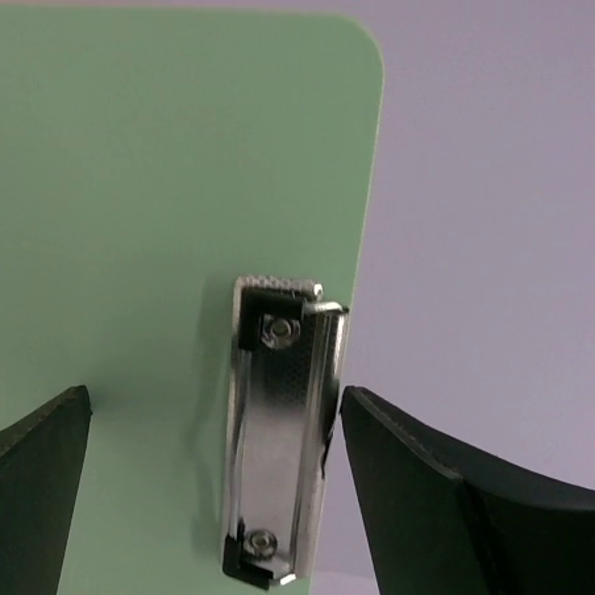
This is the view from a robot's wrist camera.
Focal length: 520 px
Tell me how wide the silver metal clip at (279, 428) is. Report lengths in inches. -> About 1.1 in, judging by the image.
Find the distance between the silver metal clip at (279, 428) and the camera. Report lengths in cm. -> The camera is 13.4 cm from the silver metal clip at (279, 428).
